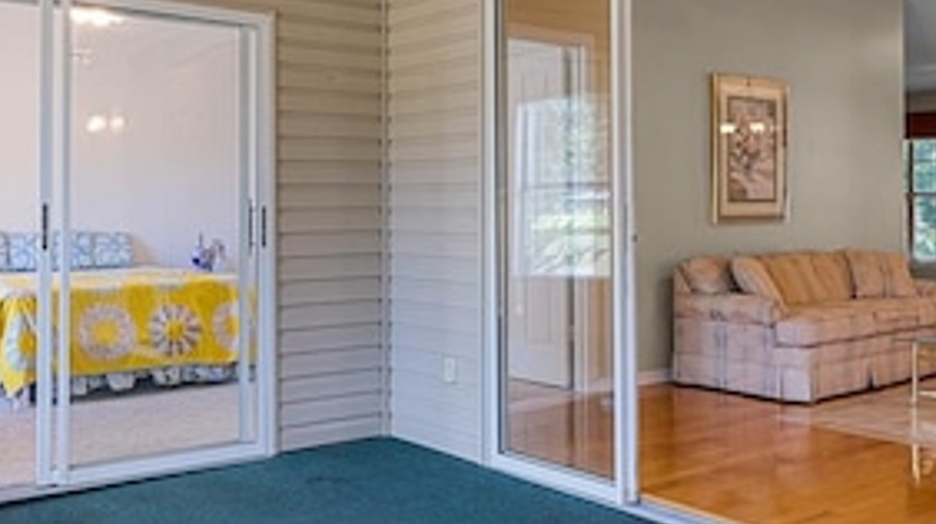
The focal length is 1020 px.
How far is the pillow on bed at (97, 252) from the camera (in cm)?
485.4
